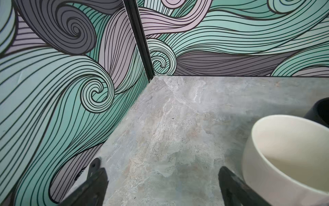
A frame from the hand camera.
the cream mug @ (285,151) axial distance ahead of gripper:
64 millimetres
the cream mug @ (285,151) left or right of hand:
right
